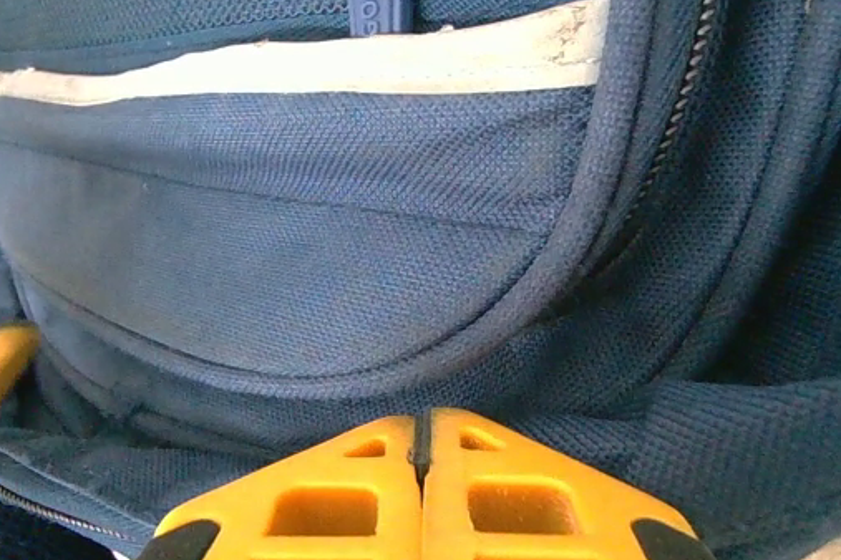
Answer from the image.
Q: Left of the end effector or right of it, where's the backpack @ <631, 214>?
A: right
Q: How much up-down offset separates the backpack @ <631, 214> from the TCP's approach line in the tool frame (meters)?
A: up by 0.034
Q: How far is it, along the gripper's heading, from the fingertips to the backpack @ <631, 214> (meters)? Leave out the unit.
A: 0.011
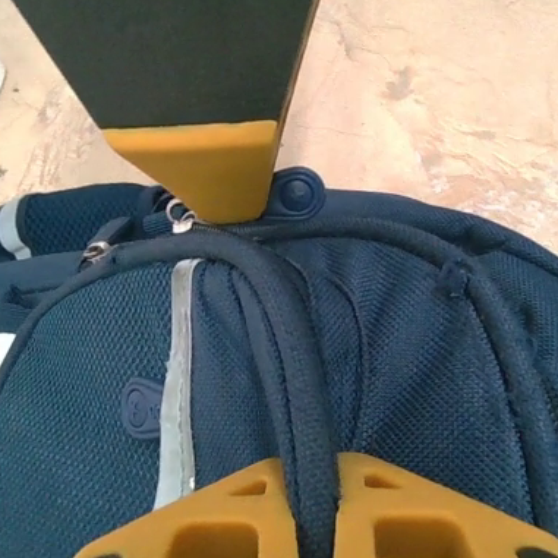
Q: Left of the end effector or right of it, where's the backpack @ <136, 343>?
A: left
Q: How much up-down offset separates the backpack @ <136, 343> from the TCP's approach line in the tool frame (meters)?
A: up by 0.009
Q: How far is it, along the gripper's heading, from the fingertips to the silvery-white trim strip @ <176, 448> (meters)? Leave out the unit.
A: 0.012
